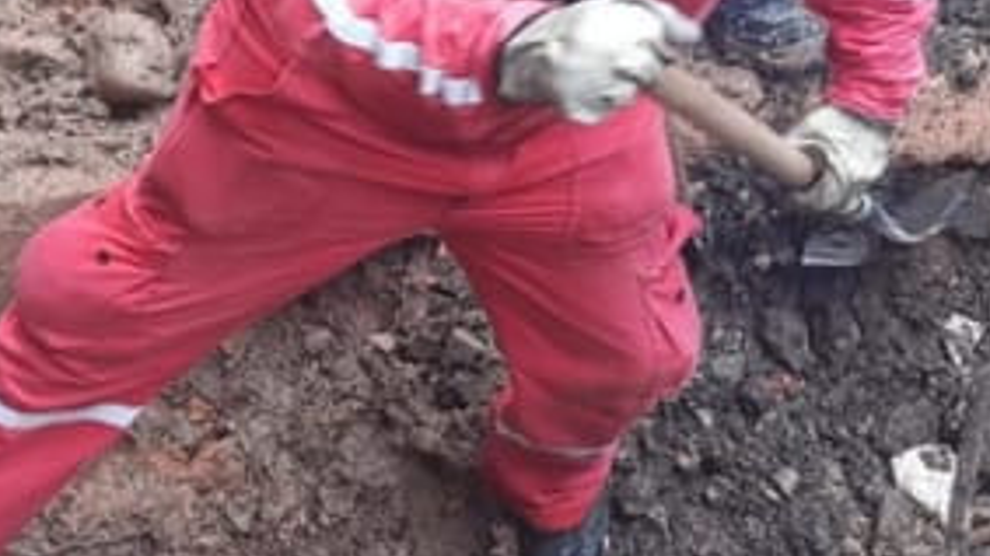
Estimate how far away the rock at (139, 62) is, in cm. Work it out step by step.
Edges: (131, 11), (131, 115)
Physical span ≈ 20.6 cm
Span in pixels = 115 − 11 = 104 px
Focal length ≈ 2270 px
Distance = focal length × physical span / span in pixels = 2270 × 20.6 / 104 = 449.6 cm
